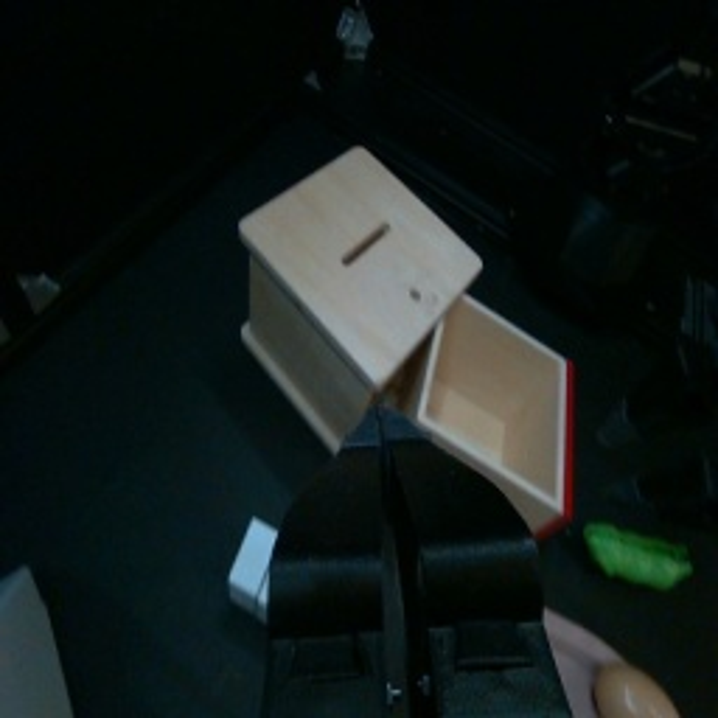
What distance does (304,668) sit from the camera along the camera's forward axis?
0.069 metres

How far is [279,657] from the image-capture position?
7.0 centimetres
